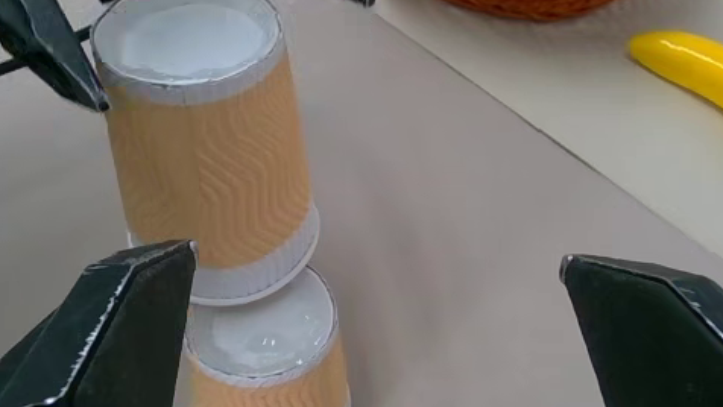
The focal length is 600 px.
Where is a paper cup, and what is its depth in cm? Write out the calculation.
Pixel: (190, 50)
Endpoints: (114, 158), (300, 123)
Apparent span = √((300 - 114)² + (158 - 123)²) = 189 px
Physical span ≈ 5.3 cm
Depth = focal length · physical span / apparent span = 600 · 5.3 / 189 = 16.8 cm
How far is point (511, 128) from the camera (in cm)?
39.4
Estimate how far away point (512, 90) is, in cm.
41.6
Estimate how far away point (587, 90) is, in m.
0.42
